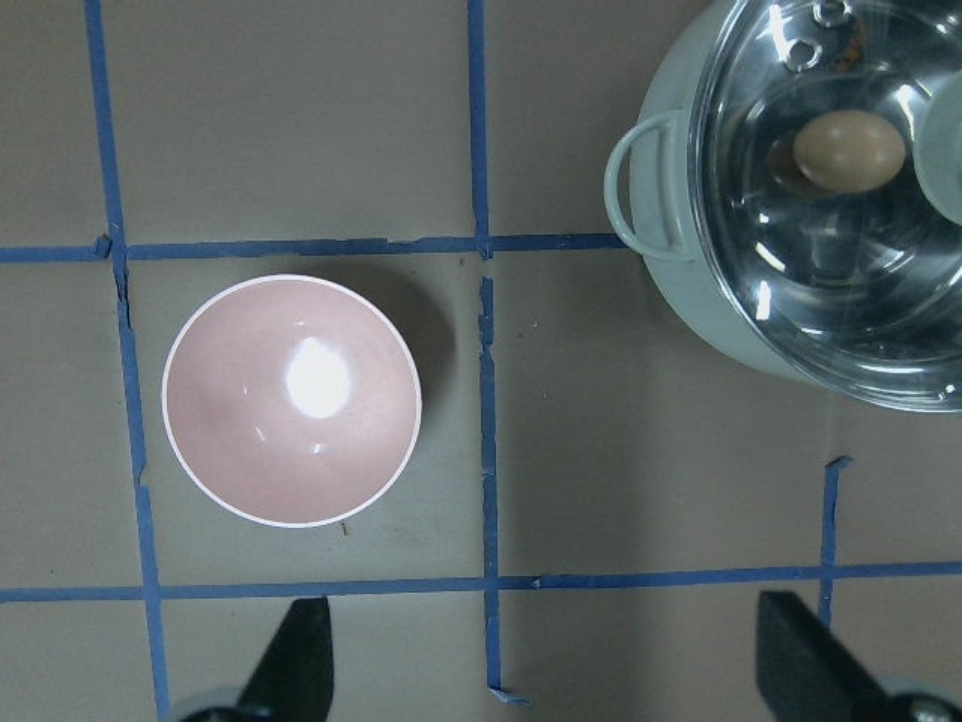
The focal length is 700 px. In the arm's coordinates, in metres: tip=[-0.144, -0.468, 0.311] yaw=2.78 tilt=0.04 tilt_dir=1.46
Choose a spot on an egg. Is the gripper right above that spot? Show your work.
Egg: at (850, 151)
Going straight down, the gripper lands at: (498, 380)
Error right in the picture: about 0.150 m
Error up in the picture: about 0.126 m
Picture right, in the arm's axes = (cos(yaw), sin(yaw)) = (cos(2.78), sin(2.78)) = (-0.935, 0.354)
Picture up, in the arm's axes = (-sin(yaw), cos(yaw)) = (-0.354, -0.935)
Move = error right * picture right + error up * picture up = 0.150 * (-0.935, 0.354) + 0.126 * (-0.354, -0.935) = (-0.185, -0.065) m
New position = tip + move = (-0.144, -0.468) + (-0.185, -0.065) = (-0.329, -0.533) m
Distance to move = sqrt((-0.185)^2 + (-0.065)^2) = 0.196 m
Lined up (within 0.02 m)? 0.196 >= 0.02, so no
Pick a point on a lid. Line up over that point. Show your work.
Lid: at (827, 191)
Going straight down, the gripper lands at: (498, 380)
Error right in the picture: about 0.156 m
Error up in the picture: about 0.113 m
Picture right, in the arm's axes = (cos(yaw), sin(yaw)) = (cos(2.78), sin(2.78)) = (-0.935, 0.354)
Picture up, in the arm's axes = (-sin(yaw), cos(yaw)) = (-0.354, -0.935)
Move = error right * picture right + error up * picture up = 0.156 * (-0.935, 0.354) + 0.113 * (-0.354, -0.935) = (-0.186, -0.050) m
New position = tip + move = (-0.144, -0.468) + (-0.186, -0.050) = (-0.330, -0.518) m
Distance to move = sqrt((-0.186)^2 + (-0.050)^2) = 0.193 m
Lined up before the move (within 0.02 m)? 0.193 >= 0.02, so no
